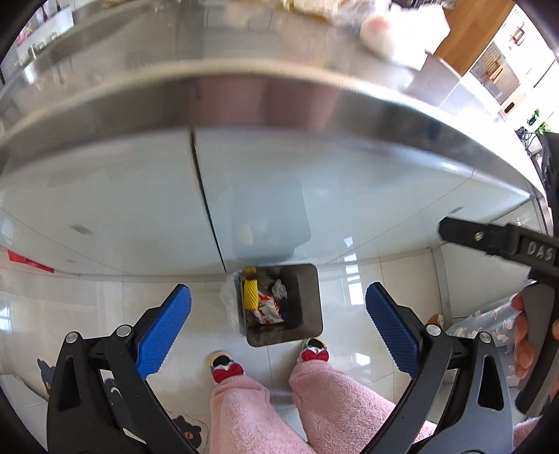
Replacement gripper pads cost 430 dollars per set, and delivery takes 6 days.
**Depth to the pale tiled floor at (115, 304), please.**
61.8 cm

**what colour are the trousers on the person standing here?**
The trousers are pink.

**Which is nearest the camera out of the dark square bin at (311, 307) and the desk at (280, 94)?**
the desk

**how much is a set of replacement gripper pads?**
430 dollars

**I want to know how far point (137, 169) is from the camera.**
13.6 cm

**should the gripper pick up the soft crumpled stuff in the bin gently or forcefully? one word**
Gently

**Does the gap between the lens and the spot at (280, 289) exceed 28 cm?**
yes

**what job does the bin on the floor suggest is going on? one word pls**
Tidying

